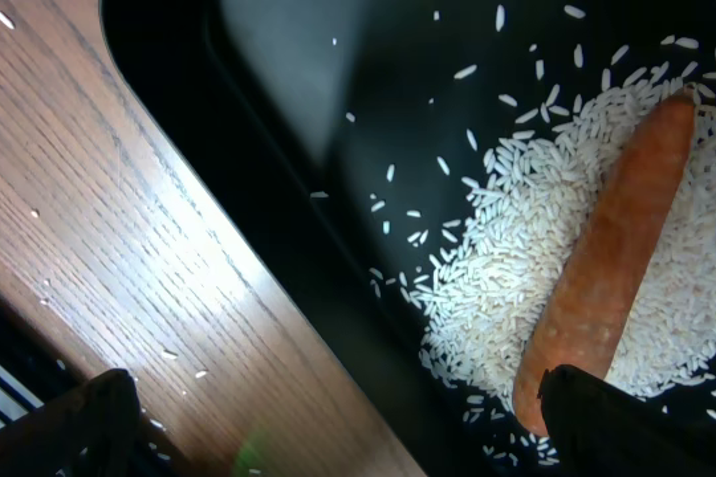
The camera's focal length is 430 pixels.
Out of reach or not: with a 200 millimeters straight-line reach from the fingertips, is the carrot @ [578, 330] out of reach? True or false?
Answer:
false
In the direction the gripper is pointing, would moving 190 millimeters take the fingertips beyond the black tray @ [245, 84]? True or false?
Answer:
true
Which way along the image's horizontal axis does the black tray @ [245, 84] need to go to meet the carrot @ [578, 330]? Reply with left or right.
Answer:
right
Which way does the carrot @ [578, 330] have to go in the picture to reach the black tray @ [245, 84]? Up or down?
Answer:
up
